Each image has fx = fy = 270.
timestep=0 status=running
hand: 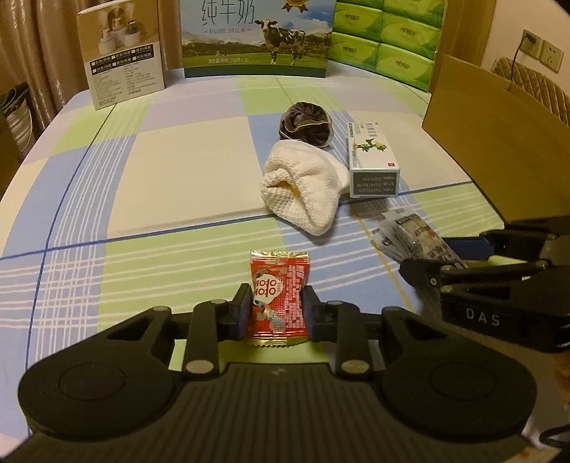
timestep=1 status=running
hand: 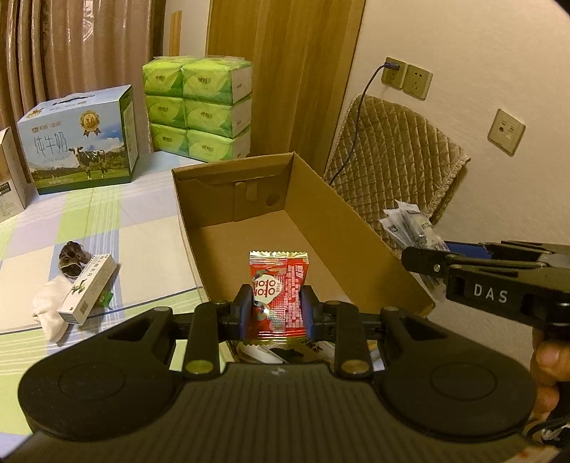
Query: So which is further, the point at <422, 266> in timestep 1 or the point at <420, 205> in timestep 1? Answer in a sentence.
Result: In terms of distance to the camera, between the point at <422, 266> in timestep 1 and the point at <420, 205> in timestep 1 the larger belongs to the point at <420, 205> in timestep 1.
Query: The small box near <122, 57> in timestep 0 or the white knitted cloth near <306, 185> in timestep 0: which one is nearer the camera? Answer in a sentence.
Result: Depth-wise, of the small box near <122, 57> in timestep 0 and the white knitted cloth near <306, 185> in timestep 0, the nearer is the white knitted cloth.
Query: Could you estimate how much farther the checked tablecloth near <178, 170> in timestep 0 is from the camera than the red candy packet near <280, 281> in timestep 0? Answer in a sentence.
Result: Subtracting the depth of the red candy packet near <280, 281> in timestep 0 from that of the checked tablecloth near <178, 170> in timestep 0 gives 9.2 centimetres.
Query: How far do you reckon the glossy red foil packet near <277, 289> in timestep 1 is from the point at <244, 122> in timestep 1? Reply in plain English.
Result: Straight-line distance, the glossy red foil packet near <277, 289> in timestep 1 to the point at <244, 122> in timestep 1: 52.0 centimetres.
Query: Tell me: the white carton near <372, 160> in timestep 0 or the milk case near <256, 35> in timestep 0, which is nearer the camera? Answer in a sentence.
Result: Depth-wise, of the white carton near <372, 160> in timestep 0 and the milk case near <256, 35> in timestep 0, the nearer is the white carton.
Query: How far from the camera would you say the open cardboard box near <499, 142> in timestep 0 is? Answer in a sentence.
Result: The scene depth at the open cardboard box near <499, 142> in timestep 0 is 21.4 centimetres.
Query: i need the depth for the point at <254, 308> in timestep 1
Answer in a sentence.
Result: The point at <254, 308> in timestep 1 is at a depth of 14.5 centimetres.
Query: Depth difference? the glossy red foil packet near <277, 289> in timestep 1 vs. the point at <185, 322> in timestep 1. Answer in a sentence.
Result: The front-to-back separation from the point at <185, 322> in timestep 1 back to the glossy red foil packet near <277, 289> in timestep 1 is 5.6 centimetres.
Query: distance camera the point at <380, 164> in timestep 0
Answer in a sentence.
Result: The range from the camera to the point at <380, 164> in timestep 0 is 18.5 centimetres.
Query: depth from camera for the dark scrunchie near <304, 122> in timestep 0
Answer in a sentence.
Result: Seen from the camera, the dark scrunchie near <304, 122> in timestep 0 lies at a depth of 25.7 centimetres.
